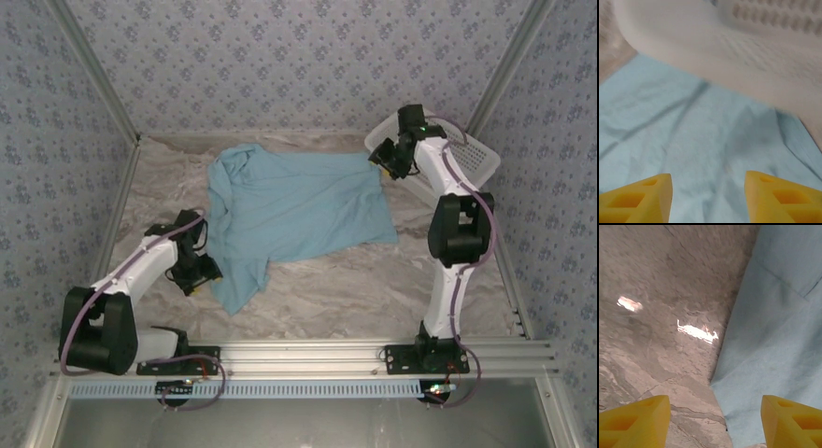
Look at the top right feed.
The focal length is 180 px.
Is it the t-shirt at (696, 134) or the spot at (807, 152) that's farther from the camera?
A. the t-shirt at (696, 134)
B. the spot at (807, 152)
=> A. the t-shirt at (696, 134)
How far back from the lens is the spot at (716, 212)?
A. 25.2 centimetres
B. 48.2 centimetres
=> A. 25.2 centimetres
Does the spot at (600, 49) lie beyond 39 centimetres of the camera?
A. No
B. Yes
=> A. No
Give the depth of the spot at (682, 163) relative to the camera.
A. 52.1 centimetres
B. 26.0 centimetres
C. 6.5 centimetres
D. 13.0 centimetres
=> B. 26.0 centimetres
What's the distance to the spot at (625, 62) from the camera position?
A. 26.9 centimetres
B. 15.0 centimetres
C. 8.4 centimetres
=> A. 26.9 centimetres
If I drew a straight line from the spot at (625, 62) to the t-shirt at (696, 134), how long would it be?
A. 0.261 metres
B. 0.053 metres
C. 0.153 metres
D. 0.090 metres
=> C. 0.153 metres
